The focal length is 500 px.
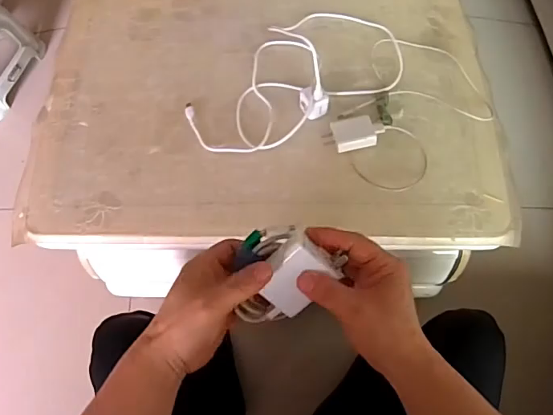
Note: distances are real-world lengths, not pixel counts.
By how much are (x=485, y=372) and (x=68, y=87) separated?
0.71 metres

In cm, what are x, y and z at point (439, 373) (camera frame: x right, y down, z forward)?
(12.9, 12.5, 35.4)

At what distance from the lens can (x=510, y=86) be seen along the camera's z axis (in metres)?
1.18

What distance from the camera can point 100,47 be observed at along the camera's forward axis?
73.8 cm

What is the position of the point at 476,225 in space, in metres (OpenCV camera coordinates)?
(0.264, 0.020, 0.615)

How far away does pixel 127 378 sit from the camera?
34.6 cm

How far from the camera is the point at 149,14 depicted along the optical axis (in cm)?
76.2

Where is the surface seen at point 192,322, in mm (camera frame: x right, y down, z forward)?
(-62, 86, 360)

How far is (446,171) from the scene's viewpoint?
639 mm

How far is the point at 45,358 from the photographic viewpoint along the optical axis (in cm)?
108.2

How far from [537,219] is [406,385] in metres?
0.85

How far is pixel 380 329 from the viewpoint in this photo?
1.188ft

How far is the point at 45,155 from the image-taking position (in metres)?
0.67

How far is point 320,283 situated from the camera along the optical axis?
37.8 centimetres
